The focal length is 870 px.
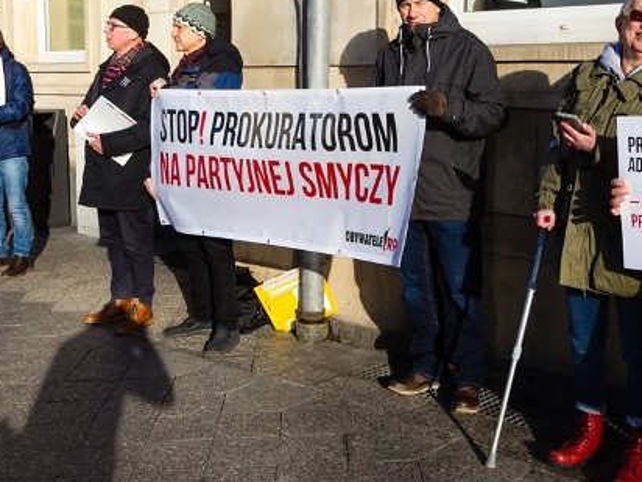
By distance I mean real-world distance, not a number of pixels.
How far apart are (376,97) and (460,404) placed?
1495 mm

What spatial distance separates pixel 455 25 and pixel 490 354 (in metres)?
1.80

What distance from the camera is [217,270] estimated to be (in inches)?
204

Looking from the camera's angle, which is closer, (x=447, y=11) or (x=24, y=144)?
(x=447, y=11)

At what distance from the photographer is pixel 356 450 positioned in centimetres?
375

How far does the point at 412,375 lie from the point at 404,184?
1.04m

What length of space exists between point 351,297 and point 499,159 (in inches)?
54.6

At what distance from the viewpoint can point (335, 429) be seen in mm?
3967

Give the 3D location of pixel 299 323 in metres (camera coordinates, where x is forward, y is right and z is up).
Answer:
(5.33, -0.12, -0.49)

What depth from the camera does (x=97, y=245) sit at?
7.82m

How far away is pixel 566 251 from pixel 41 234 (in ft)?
20.0

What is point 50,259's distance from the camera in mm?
7389

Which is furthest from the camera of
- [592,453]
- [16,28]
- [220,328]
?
[16,28]

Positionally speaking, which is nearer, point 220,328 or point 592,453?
point 592,453

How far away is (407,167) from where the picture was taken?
154 inches

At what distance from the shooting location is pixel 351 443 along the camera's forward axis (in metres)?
3.81

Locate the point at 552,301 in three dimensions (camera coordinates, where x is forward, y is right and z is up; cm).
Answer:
(435, 117, -31)

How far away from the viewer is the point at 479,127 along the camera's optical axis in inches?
153

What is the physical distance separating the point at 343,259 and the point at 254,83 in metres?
1.45

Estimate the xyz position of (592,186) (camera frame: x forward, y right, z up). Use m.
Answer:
(3.36, 1.07, 0.21)

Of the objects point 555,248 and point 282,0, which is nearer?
point 555,248

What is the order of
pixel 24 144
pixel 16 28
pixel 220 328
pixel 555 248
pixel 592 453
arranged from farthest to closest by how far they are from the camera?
1. pixel 16 28
2. pixel 24 144
3. pixel 220 328
4. pixel 555 248
5. pixel 592 453

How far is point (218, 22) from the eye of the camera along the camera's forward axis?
25.4 ft
